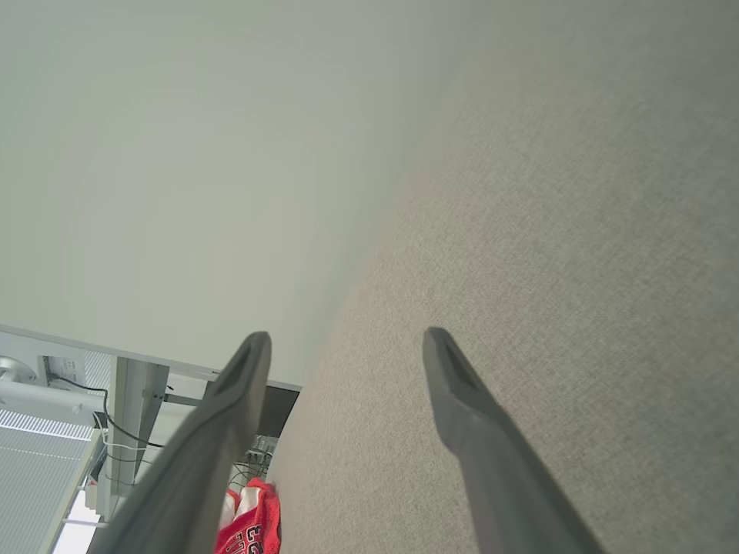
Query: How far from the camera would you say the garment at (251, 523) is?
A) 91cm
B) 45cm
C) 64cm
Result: B)
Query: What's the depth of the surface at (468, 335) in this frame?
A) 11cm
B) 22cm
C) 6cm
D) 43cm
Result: B)
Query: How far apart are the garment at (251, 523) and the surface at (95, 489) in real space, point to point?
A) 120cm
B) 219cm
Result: A)
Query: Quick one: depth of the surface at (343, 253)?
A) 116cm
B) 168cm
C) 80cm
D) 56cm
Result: C)
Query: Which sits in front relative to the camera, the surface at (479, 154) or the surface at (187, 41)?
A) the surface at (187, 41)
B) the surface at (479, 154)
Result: B)
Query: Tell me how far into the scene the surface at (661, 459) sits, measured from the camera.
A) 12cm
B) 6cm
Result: A)
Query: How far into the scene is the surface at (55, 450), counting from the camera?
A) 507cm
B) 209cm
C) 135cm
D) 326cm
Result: B)
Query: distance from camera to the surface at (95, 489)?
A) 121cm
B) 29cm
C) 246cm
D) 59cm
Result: A)
